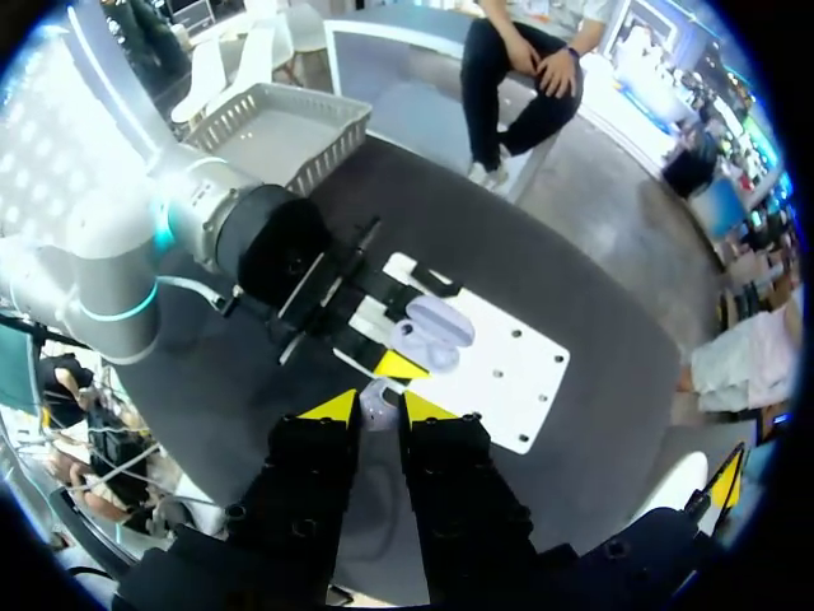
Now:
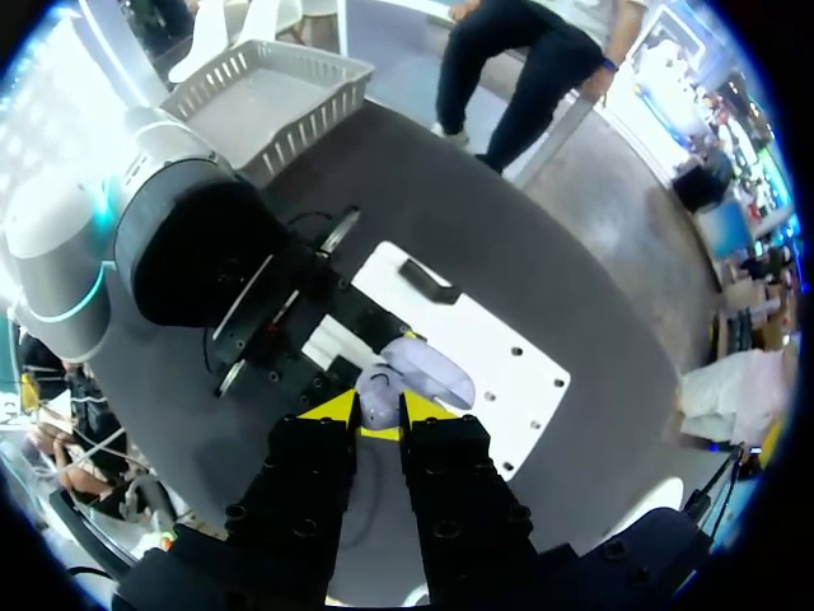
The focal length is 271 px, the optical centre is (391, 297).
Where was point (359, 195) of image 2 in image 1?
[371, 216]
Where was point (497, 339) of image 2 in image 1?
[498, 323]
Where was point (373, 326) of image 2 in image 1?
[397, 294]
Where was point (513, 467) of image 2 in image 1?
[528, 438]
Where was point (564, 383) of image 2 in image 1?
[563, 359]
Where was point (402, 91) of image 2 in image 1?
[395, 120]
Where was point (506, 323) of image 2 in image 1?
[505, 310]
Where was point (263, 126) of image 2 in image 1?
[283, 164]
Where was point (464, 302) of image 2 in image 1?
[465, 294]
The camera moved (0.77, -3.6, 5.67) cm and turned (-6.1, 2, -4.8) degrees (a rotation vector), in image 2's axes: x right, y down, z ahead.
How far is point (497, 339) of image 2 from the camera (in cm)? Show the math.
Same point in image 1: (498, 323)
Lens distortion: too large to triangulate
Depth by eye: about 28.1 cm
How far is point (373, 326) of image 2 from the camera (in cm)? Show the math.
Same point in image 1: (397, 294)
Lens distortion: small
Corrected for the turn = (397, 294) rotated by (6.1, -2, 4.8) degrees = (389, 265)
Parallax in y = 265 - 326 = -61 px
Pixels from centre = 265 - 297 = -32 px
Depth = (focal length * move down - pixels from centre * move ahead) / parallax = (271 * (-3.6) - (-32) * 5.67) / (-61) = (-975.6 - (-181.44)) / (-61) = -794.16 / (-61) = 13.0 cm
